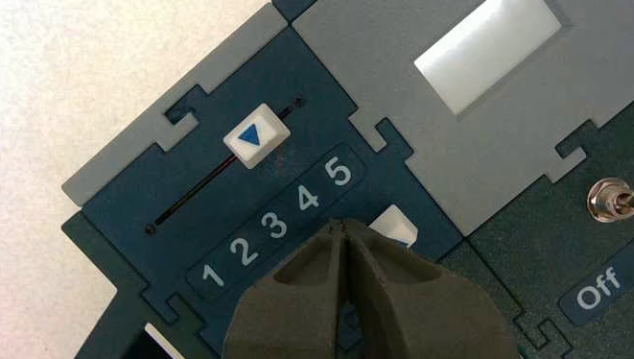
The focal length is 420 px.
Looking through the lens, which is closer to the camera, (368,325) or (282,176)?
(368,325)

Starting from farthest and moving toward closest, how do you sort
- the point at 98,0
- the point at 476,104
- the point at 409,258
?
the point at 98,0
the point at 476,104
the point at 409,258

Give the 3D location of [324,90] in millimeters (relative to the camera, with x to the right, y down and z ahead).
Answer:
(3, -31, 144)

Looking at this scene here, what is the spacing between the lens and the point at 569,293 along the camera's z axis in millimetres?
158

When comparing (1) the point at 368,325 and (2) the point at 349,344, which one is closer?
(1) the point at 368,325

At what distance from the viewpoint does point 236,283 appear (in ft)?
0.50

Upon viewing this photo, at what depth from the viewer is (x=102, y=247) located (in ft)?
0.49

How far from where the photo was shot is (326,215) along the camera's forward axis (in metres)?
0.15

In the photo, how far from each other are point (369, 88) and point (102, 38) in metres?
0.16

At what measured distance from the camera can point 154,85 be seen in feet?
0.74

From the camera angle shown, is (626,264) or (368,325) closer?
(368,325)

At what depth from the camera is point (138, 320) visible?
0.15 m

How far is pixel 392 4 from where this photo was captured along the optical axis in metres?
0.14

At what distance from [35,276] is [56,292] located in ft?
0.05

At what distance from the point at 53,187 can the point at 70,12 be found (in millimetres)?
97

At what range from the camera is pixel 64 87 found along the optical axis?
8.84 inches

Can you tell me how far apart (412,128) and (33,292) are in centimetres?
23.7

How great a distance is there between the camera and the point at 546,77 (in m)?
0.14

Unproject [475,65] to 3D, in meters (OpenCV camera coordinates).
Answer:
(0.056, -0.040, 0.144)

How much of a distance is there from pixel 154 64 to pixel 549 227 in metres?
0.20

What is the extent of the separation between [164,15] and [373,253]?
182 millimetres

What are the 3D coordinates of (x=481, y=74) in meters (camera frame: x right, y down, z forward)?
(0.058, -0.037, 0.145)

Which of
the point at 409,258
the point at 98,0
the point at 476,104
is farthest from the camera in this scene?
the point at 98,0
